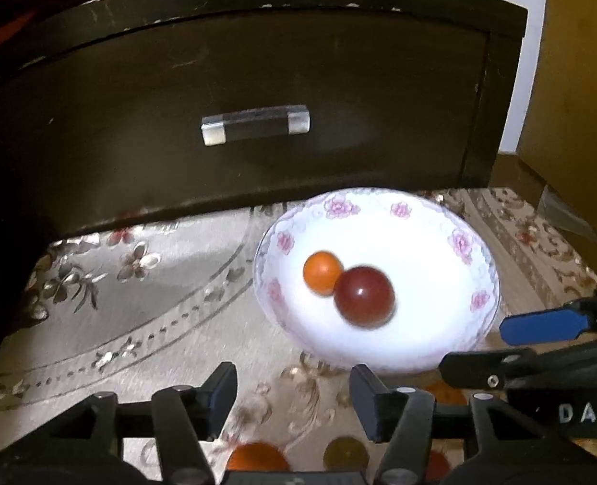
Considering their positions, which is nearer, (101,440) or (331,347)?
(101,440)

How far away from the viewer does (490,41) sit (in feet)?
0.875

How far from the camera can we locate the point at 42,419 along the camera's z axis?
178mm

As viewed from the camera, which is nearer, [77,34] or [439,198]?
[77,34]

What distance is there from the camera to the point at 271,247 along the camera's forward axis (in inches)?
10.49

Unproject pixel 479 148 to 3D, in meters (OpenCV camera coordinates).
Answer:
(0.196, -0.108, 0.347)

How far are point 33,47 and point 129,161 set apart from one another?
0.469ft

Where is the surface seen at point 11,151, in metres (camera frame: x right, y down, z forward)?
(-0.264, -0.096, 0.246)

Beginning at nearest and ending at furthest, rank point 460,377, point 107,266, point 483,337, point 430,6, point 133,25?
point 460,377 → point 483,337 → point 133,25 → point 430,6 → point 107,266

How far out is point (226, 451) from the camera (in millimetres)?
177

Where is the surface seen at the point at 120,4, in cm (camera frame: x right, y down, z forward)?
(-12.9, -18.4, 19.8)

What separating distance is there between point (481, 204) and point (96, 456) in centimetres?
38.7

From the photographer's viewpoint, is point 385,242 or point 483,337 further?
point 385,242

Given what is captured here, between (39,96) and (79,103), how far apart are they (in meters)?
0.041

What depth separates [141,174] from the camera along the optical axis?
0.985 ft

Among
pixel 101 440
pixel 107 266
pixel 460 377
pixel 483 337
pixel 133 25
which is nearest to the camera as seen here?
pixel 101 440

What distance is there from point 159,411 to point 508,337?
0.596 feet

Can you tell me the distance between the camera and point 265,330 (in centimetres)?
24.5

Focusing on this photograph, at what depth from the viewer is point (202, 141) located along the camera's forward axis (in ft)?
0.970

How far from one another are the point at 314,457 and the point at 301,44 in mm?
292

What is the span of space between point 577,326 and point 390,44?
254 millimetres

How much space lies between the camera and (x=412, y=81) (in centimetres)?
29.1

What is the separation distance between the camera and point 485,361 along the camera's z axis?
13.2 cm
